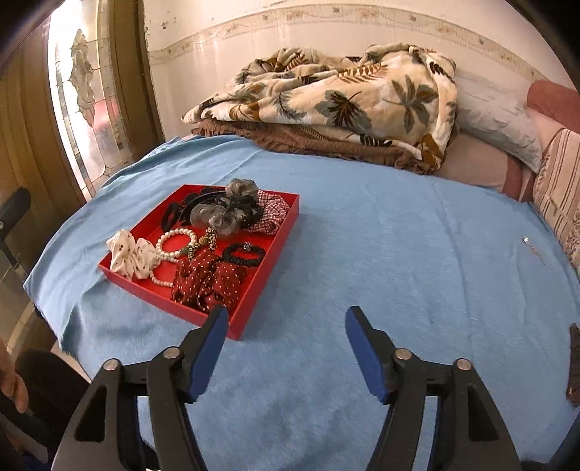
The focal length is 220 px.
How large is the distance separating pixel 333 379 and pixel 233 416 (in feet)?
0.31

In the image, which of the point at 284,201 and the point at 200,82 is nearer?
the point at 284,201

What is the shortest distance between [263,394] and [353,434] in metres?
0.09

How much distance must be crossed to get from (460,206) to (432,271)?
9.97 inches

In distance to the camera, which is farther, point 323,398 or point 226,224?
point 226,224

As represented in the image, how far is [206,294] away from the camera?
0.21 m

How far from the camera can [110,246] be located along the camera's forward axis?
0.796ft

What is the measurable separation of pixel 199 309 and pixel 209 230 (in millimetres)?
119

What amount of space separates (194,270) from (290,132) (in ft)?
1.68

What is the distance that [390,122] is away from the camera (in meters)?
0.45

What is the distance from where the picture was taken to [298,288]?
0.26 m

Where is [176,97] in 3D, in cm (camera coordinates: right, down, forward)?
(-63.0, -87.6, 94.2)

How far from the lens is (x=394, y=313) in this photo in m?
0.22

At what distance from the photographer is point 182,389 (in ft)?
0.19

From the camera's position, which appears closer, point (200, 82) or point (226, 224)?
point (226, 224)

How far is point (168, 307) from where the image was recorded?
21.5 cm

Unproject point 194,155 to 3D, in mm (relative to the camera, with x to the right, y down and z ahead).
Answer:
(-289, -297, 614)

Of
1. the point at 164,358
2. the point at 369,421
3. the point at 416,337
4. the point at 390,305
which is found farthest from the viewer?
the point at 390,305

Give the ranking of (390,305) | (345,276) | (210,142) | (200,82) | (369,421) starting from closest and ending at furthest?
1. (369,421)
2. (390,305)
3. (345,276)
4. (210,142)
5. (200,82)

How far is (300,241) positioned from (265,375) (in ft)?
0.63

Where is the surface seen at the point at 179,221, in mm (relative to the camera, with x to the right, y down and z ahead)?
(-171, -46, 328)

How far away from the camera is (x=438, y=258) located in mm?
275

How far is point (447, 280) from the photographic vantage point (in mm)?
245
